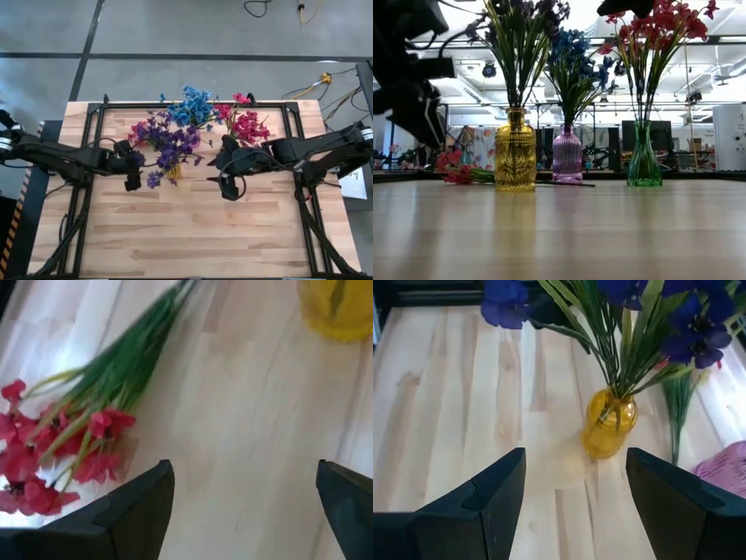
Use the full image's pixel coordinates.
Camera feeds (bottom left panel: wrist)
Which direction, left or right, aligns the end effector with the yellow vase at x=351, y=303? For the yellow vase at x=351, y=303, it's right.
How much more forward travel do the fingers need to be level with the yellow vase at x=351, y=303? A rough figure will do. The yellow vase at x=351, y=303: 7 centimetres.
